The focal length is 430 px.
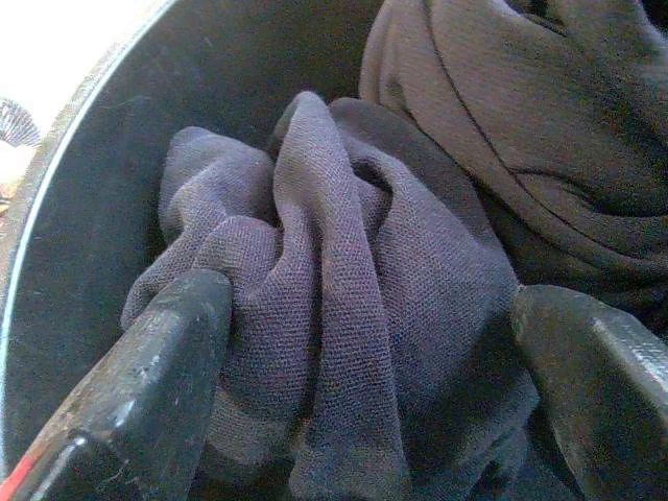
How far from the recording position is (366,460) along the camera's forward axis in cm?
9.0

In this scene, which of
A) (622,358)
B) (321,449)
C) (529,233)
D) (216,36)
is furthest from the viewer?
(216,36)

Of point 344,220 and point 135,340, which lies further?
point 344,220

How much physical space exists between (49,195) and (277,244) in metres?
0.072

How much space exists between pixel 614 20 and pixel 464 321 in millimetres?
72

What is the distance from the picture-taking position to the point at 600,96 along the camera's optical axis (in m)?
0.101

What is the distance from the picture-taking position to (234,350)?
0.093m

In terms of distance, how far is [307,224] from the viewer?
10.2 centimetres

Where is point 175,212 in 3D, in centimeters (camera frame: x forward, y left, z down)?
(12.0, 4.6, -1.1)

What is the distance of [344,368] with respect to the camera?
0.087 metres

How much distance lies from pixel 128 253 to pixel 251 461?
0.085 m

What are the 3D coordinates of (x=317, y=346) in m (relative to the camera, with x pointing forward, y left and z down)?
(0.091, 0.004, 0.020)

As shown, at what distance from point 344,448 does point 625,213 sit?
0.095 meters

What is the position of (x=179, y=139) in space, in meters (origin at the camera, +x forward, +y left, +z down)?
(0.164, 0.061, -0.043)

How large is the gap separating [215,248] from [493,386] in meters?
0.074

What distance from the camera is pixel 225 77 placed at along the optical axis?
0.185 m

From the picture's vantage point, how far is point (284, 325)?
9.0cm

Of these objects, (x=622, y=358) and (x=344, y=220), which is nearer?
(x=622, y=358)

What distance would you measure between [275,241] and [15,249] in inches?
2.74

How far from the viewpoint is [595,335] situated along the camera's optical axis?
0.071 m

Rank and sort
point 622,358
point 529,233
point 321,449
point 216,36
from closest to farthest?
point 622,358 → point 321,449 → point 529,233 → point 216,36

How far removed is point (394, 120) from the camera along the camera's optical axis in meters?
0.129
